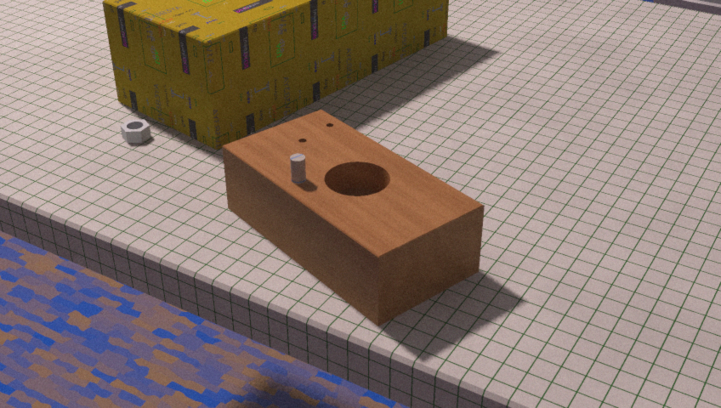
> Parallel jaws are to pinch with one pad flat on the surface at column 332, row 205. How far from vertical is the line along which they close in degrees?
0
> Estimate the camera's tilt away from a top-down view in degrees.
57
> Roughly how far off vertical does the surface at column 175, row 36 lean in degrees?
0
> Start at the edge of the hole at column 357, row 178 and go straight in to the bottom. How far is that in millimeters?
16
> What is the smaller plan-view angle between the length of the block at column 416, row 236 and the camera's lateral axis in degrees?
51
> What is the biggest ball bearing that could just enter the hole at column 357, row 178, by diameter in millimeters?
34
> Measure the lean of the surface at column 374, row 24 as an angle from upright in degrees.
0
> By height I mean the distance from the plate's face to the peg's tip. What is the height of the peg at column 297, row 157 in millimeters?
13
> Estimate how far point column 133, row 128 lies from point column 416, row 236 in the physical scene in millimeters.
248
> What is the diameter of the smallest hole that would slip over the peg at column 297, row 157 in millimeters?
8
